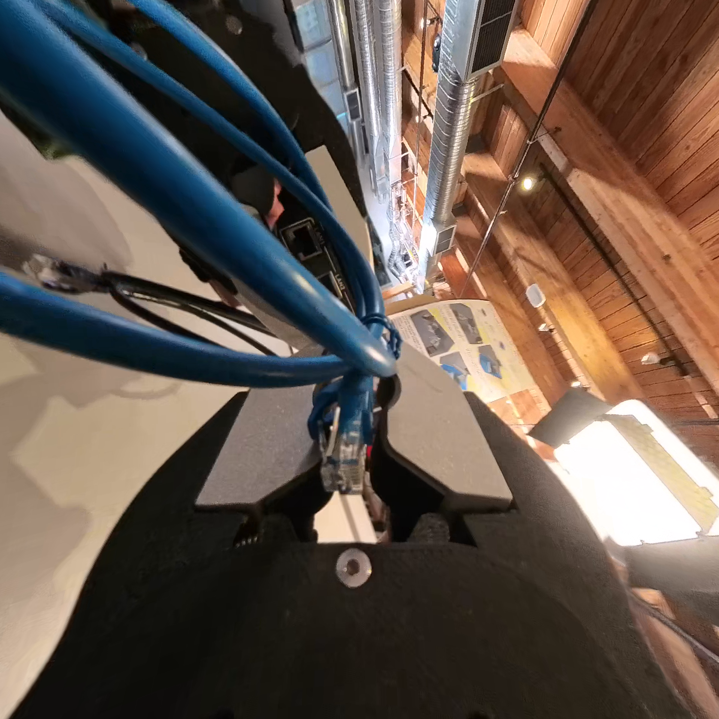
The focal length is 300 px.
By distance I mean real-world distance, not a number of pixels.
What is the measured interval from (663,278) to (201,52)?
301.0 centimetres

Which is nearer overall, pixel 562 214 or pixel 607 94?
pixel 607 94

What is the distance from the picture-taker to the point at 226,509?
6.3 centimetres

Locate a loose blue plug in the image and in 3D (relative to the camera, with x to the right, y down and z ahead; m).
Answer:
[344, 455], at (-0.004, 0.023, 0.072)

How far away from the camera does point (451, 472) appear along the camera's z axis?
6.9cm

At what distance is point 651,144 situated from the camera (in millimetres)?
2170

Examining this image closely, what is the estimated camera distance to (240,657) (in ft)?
0.134

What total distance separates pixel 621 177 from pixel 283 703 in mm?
3367

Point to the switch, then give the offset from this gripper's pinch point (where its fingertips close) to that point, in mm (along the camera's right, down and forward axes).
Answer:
[307,241], offset (-24, -47, -1)

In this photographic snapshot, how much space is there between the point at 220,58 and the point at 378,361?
4.76 inches

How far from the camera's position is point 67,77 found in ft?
0.095

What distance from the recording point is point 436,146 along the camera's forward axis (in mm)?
3465

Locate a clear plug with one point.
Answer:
[42, 268]

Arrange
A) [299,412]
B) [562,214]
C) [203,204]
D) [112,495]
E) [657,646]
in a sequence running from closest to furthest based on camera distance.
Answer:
[203,204], [299,412], [112,495], [562,214], [657,646]

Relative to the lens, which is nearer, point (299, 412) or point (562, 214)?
point (299, 412)

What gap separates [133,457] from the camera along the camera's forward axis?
175 mm

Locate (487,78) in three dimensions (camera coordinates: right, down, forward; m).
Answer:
(1.377, -3.032, 3.258)

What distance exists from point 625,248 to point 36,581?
315.4cm

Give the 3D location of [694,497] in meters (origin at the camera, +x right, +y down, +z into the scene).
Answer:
(0.467, 0.192, 0.421)

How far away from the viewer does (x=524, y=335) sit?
15.051 ft
